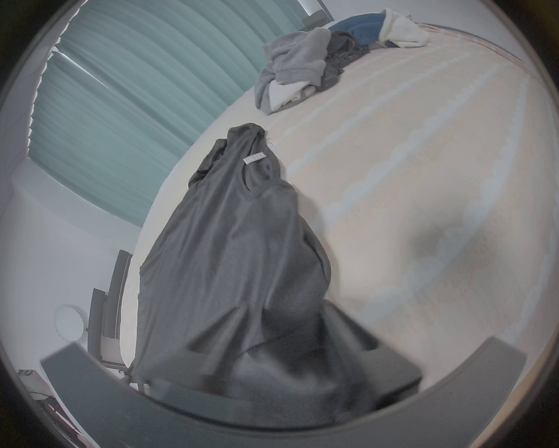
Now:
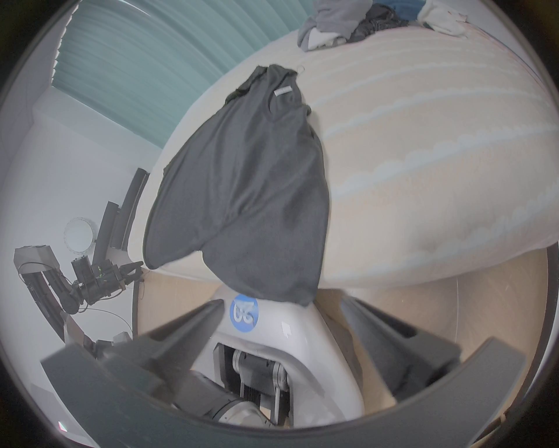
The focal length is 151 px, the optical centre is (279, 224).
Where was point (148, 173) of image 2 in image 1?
[130, 255]
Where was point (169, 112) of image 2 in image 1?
[143, 190]
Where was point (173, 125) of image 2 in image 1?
[149, 202]
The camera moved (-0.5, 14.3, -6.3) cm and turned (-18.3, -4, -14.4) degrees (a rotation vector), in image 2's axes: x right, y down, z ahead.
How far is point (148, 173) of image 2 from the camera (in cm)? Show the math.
In image 1: (130, 255)
Lens distortion: too large to triangulate
Depth ≈ 178.3 cm
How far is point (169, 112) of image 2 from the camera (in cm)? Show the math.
In image 1: (143, 190)
Lens distortion: too large to triangulate
Depth ≈ 140.7 cm
